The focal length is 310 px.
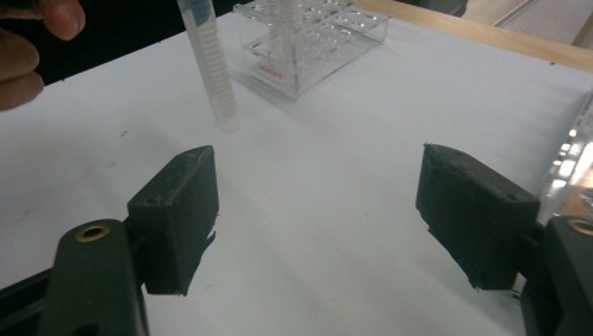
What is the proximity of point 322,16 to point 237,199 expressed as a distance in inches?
7.06

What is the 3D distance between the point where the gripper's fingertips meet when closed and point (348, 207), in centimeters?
11.0

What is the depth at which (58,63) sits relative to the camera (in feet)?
1.359

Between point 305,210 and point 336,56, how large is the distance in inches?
7.87

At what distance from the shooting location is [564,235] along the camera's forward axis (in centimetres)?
6.2

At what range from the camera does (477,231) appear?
77 millimetres

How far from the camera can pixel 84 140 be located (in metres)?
0.282

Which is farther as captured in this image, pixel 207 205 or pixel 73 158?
pixel 73 158

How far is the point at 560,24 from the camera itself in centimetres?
179.0

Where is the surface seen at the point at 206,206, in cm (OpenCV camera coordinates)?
(-2.6, 1.1, 9.0)

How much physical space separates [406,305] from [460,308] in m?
0.030

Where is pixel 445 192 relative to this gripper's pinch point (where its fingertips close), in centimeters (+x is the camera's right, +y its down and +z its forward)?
(3.5, 0.1, -2.4)

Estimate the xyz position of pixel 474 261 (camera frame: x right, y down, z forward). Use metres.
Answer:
(0.046, 0.024, 0.078)

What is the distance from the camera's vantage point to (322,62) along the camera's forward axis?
321mm

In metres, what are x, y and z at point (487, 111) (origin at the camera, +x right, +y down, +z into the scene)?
(0.175, -0.052, 0.276)

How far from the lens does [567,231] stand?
6.3cm

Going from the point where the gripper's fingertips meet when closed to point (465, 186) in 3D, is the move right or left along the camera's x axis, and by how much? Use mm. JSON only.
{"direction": "right", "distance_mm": 36}

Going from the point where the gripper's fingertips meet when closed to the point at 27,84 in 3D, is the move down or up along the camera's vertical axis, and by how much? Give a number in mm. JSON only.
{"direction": "up", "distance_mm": 50}

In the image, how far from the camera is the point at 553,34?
5.629 ft

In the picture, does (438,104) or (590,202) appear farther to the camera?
(438,104)

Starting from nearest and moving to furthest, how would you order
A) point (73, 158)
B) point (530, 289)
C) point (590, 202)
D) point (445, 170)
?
point (530, 289), point (445, 170), point (590, 202), point (73, 158)

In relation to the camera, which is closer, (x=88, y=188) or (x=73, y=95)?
(x=88, y=188)

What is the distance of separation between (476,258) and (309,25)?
242 millimetres

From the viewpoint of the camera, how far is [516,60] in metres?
0.327

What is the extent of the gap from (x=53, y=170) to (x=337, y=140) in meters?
0.245

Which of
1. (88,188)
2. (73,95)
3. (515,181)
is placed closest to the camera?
(515,181)

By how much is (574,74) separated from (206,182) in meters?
0.385
